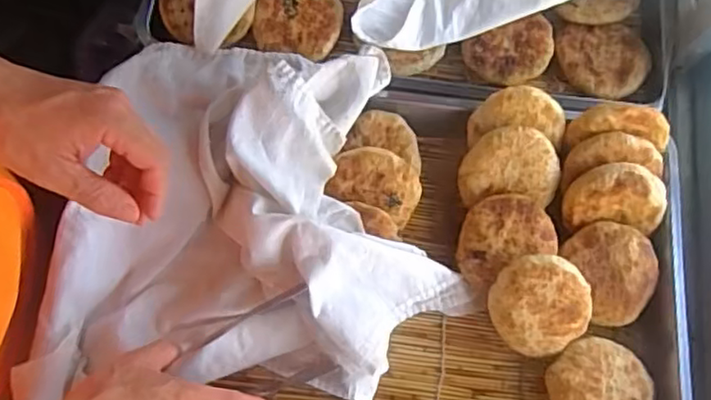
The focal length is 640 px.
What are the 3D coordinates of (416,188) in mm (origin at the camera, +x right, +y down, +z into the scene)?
(58, -11, 610)

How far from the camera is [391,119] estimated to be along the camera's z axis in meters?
0.63

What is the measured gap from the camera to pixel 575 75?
0.67 meters

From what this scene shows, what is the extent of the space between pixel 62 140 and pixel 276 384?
303 millimetres

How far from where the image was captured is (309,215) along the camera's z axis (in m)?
0.56

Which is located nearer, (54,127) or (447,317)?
(54,127)

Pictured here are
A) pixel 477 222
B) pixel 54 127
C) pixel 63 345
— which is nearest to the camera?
pixel 54 127

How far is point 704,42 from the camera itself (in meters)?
0.63

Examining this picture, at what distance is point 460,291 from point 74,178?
0.36 meters

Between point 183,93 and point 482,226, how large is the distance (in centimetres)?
31.5

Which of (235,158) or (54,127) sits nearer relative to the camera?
(54,127)

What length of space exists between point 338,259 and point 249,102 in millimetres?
163

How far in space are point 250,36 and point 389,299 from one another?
0.31 meters

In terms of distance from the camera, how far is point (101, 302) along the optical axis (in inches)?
22.63

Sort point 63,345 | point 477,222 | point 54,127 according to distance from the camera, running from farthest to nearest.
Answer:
point 477,222 > point 63,345 > point 54,127

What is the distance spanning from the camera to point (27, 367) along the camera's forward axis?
1.769 feet

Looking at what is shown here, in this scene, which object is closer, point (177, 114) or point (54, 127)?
point (54, 127)

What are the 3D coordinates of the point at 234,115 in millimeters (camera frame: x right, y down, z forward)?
(-109, -75, 572)

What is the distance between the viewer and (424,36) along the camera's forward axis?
667 millimetres

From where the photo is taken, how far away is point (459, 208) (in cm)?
63.4

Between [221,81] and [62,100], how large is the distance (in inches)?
9.84

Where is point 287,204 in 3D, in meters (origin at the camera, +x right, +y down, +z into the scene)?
(-0.060, 0.004, 0.555)

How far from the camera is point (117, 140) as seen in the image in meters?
0.39
